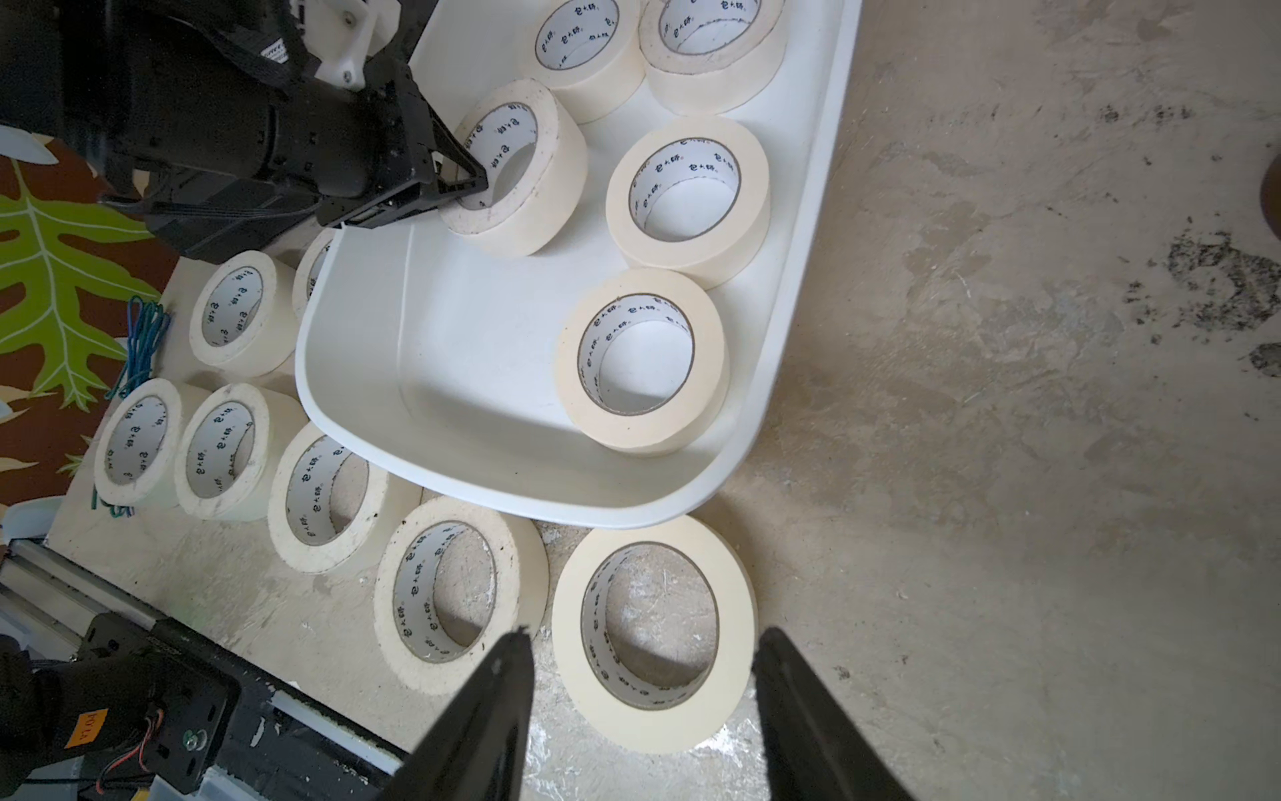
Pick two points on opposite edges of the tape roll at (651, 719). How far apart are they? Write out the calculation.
True size ~ 11.6 cm
Edge pixels: (553, 652), (756, 623)
Apparent size = sqrt((756 - 553)**2 + (652 - 623)**2) = 205 px
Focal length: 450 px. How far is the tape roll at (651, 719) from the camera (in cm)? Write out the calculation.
Distance = focal length * true size / apparent size = 450 * 11.6 / 205 = 25.5 cm
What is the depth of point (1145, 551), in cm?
22.6
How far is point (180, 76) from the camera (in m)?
0.187
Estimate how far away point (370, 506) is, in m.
0.325
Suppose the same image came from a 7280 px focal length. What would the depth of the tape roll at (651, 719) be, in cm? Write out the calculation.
Distance = focal length * true size / apparent size = 7280 * 11.6 / 205 = 411.9 cm
